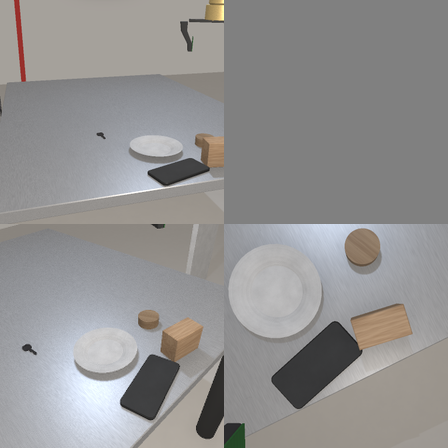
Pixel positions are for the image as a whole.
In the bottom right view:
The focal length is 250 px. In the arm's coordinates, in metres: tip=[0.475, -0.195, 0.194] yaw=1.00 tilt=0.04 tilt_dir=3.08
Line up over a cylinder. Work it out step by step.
Cylinder: at (362, 247)
Going straight down, the gripper lands at: (355, 346)
Gap right in the picture ≈ 0.011 m
Gap up in the picture ≈ 0.159 m
Picture right, in the arm's axes = (cos(yaw), sin(yaw)) = (cos(1.00), sin(1.00)) = (0.540, 0.841)
Picture up, in the arm's axes = (-sin(yaw), cos(yaw)) = (-0.841, 0.540)
Move = gap right × picture right + gap up × picture up = 0.011 × (0.540, 0.841) + 0.159 × (-0.841, 0.540) = (-0.128, 0.095) m
New position = tip + move = (0.475, -0.195) + (-0.128, 0.095) = (0.347, -0.100) m
Length of the move = √((-0.128)² + 0.095²) = 0.159 m
Lined up before the move (within 0.02 m)? 0.159 ≥ 0.02, so no
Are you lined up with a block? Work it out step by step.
Block: at (380, 326)
Going straight down, the gripper lands at: (355, 346)
Gap right in the picture ≈ 0.037 m
Gap up in the picture ≈ 0.039 m
Picture right, in the arm's axes = (cos(yaw), sin(yaw)) = (cos(1.00), sin(1.00)) = (0.540, 0.841)
Picture up, in the arm's axes = (-sin(yaw), cos(yaw)) = (-0.841, 0.540)
Move = gap right × picture right + gap up × picture up = 0.037 × (0.540, 0.841) + 0.039 × (-0.841, 0.540) = (-0.013, 0.052) m
New position = tip + move = (0.475, -0.195) + (-0.013, 0.052) = (0.462, -0.143) m
Length of the move = √((-0.013)² + 0.052²) = 0.054 m
Lined up (within 0.02 m)? 0.054 ≥ 0.02, so no
